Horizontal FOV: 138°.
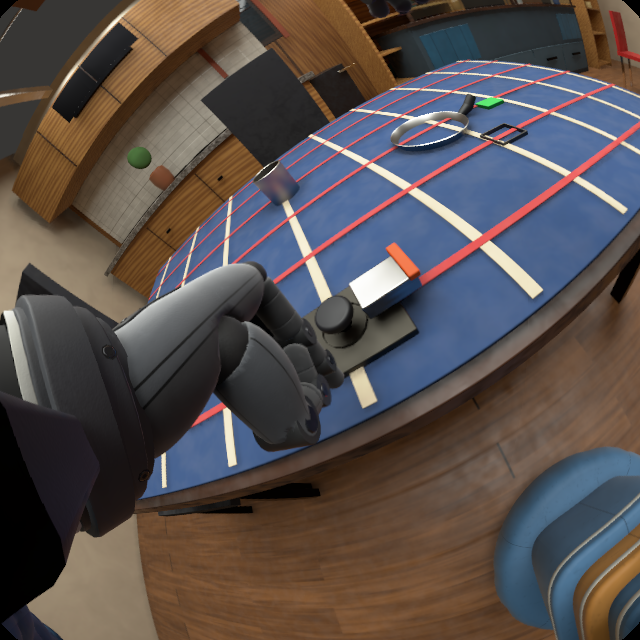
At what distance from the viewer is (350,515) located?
806 millimetres

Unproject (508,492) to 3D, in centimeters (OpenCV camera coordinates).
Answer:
(59.8, 54.7, 56.4)

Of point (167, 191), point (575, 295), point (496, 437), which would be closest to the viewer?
point (575, 295)

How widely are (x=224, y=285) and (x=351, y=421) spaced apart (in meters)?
0.190

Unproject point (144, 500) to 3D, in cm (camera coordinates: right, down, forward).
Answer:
(-34.8, 35.8, 35.8)

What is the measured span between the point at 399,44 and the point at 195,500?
2.841 m

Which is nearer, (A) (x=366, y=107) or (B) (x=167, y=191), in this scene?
(A) (x=366, y=107)

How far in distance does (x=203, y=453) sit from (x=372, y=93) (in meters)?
3.743

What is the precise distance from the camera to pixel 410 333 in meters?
0.238

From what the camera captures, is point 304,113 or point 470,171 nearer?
point 470,171

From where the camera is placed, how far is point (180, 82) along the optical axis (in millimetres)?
1756

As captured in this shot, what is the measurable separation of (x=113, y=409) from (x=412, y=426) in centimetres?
24.1

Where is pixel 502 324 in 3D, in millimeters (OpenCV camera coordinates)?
(162, 4, 197)

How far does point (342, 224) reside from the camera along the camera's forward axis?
0.400 meters

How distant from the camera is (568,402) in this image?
22.66 inches

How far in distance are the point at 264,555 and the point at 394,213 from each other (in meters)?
1.376

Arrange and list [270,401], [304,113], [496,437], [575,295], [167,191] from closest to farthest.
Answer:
[270,401]
[575,295]
[496,437]
[304,113]
[167,191]

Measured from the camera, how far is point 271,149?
3.895 ft

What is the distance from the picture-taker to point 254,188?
0.790m

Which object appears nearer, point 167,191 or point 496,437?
point 496,437

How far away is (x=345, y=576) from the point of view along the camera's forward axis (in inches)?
26.11

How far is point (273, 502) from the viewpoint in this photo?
0.993 m

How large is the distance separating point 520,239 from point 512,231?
0.015m
